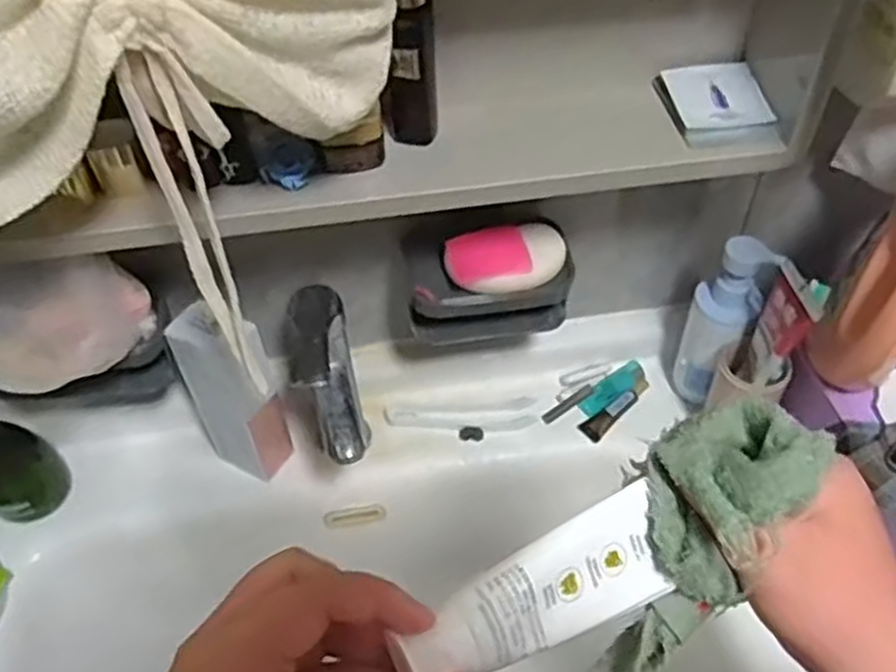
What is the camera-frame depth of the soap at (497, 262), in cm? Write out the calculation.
Opposite edges: (443, 265), (567, 250)
Real span across the view: about 9.8 cm
Apparent span = sqrt((567 - 443)^2 + (265 - 250)^2) = 125 px
Focal length: about 800 px
Distance from the camera = focal length * real span / apparent span = 800 * 9.8 / 125 = 62.7 cm
